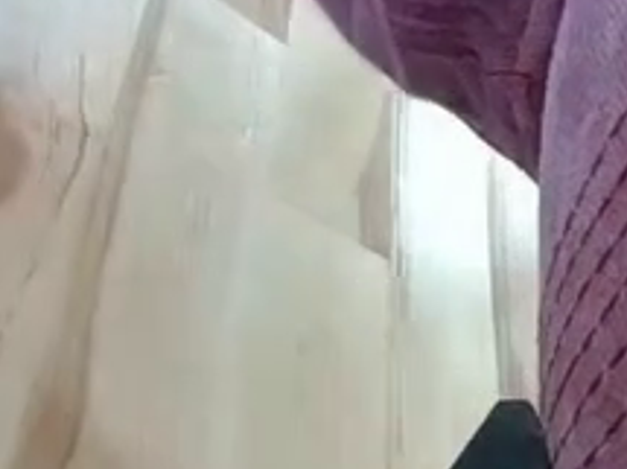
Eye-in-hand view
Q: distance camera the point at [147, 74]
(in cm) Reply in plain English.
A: The point at [147, 74] has a depth from the camera of 25.9 centimetres.
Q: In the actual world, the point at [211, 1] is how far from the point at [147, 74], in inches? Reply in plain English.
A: The distance separating the point at [211, 1] and the point at [147, 74] is roughly 1.8 inches.
